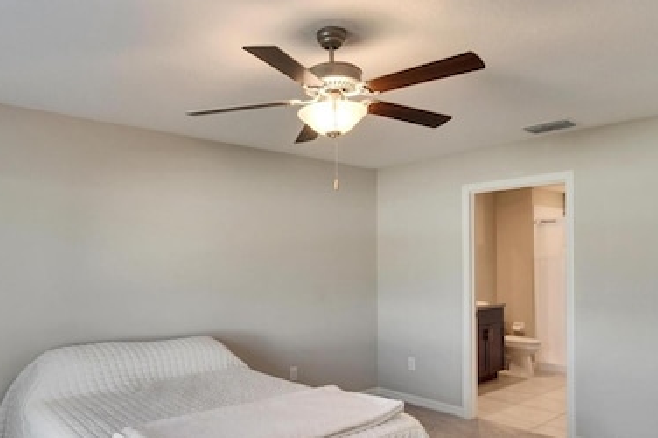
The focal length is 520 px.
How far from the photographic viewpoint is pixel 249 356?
13.6ft

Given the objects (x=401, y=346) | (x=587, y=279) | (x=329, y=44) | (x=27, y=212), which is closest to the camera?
(x=329, y=44)

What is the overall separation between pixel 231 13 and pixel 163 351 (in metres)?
2.17

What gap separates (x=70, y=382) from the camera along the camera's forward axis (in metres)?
2.72

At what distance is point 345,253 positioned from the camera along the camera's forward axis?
5.00m

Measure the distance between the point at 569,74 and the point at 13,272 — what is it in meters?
3.33

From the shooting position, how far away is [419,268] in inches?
194

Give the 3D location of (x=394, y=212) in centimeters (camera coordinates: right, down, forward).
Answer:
(63, -4, 518)

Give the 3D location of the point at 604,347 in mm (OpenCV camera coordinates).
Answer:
(1970, 936, 3796)

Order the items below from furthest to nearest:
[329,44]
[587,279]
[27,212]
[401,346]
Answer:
1. [401,346]
2. [587,279]
3. [27,212]
4. [329,44]

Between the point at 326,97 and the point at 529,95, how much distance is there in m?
1.53

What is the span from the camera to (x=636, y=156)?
3738 mm

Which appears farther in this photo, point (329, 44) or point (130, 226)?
point (130, 226)

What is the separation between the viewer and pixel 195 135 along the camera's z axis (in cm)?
388

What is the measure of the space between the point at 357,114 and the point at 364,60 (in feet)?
1.67

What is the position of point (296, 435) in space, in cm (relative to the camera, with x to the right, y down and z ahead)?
(-13, 87, 200)

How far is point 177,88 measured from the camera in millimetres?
2862

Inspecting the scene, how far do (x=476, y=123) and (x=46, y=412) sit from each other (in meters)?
3.16

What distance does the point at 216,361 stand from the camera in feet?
11.2

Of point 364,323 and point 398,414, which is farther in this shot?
point 364,323

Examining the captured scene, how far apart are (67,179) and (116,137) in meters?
0.45

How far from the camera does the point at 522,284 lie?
6.77m

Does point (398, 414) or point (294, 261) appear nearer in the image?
point (398, 414)
